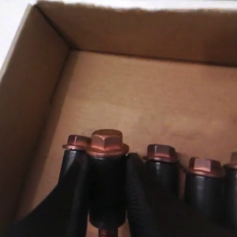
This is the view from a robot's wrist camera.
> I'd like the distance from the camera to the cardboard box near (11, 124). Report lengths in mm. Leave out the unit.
149
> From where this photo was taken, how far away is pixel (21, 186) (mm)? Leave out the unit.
171
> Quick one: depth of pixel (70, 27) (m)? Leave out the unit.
0.162
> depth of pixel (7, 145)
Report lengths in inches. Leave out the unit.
5.9
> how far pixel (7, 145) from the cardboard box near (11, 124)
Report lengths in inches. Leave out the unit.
0.5
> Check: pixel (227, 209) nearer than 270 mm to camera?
Yes.
